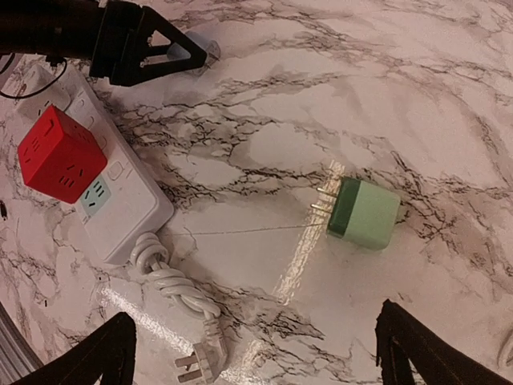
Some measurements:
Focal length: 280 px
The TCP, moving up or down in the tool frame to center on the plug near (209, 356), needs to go 95mm down.
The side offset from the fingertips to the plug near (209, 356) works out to 30mm left.
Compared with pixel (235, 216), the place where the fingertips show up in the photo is lower.
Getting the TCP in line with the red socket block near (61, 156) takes 155mm left and 30mm up.
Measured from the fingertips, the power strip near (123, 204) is 167mm away.
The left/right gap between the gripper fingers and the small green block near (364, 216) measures 75mm right.
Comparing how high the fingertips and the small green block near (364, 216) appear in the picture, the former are lower.
